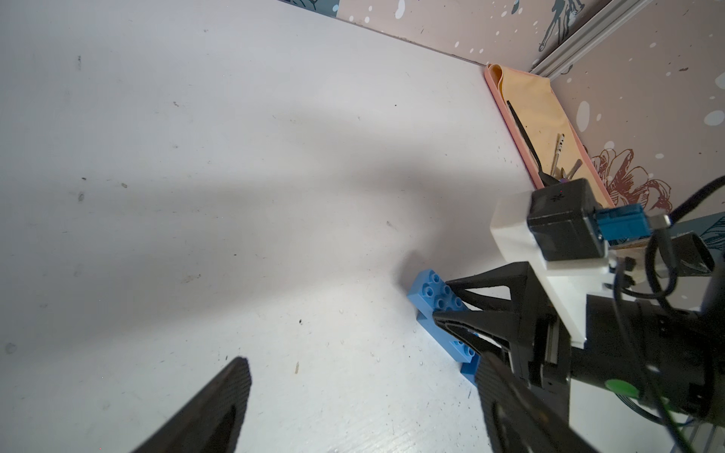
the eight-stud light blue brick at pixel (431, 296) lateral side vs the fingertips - Right.
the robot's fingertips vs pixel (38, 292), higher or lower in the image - Lower.
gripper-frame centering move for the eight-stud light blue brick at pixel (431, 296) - Right 6 cm, down 7 cm.
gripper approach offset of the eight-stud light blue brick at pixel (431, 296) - 11 cm.
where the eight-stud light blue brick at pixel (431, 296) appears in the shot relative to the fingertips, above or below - Above.
